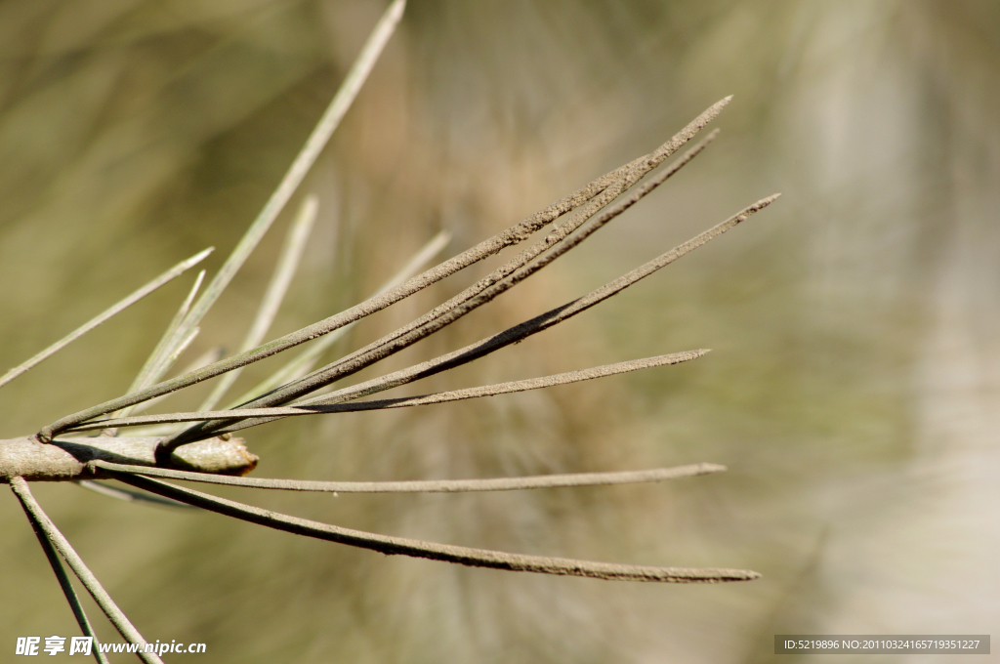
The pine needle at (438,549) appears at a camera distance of 7cm.
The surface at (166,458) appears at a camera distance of 7cm.
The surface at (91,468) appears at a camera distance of 7cm.
